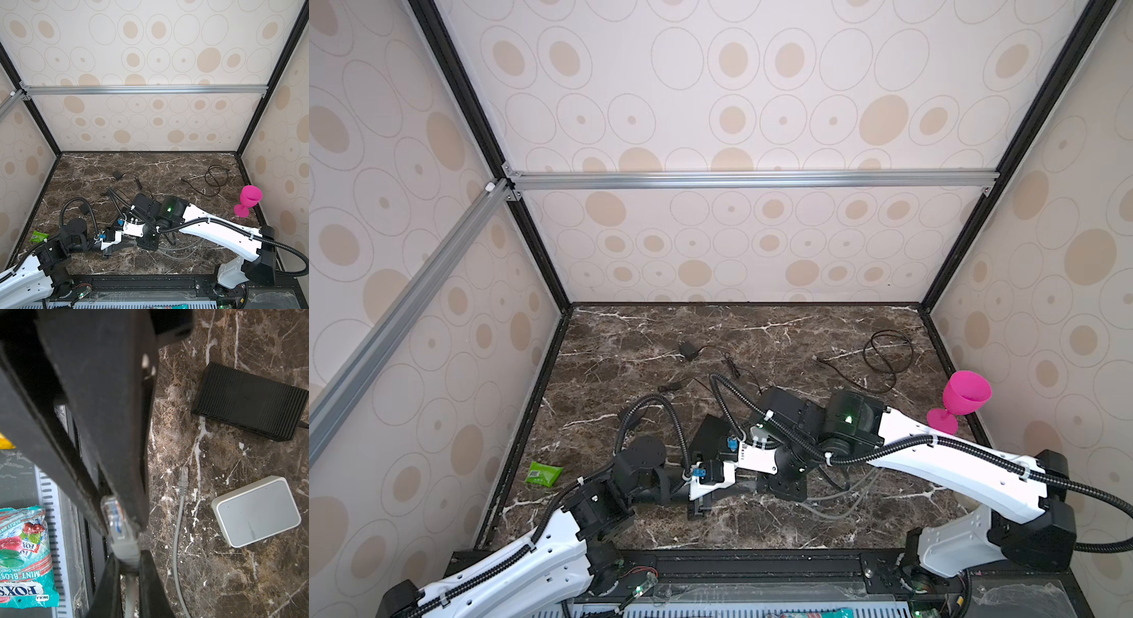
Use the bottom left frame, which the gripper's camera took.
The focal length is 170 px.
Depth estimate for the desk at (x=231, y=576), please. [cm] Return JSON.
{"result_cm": 28.1}
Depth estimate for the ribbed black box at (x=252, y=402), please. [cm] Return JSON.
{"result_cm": 24.3}
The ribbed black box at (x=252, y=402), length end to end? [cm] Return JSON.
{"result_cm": 14.1}
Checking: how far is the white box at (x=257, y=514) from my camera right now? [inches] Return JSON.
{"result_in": 9.9}
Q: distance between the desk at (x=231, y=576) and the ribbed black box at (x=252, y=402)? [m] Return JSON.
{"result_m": 0.256}
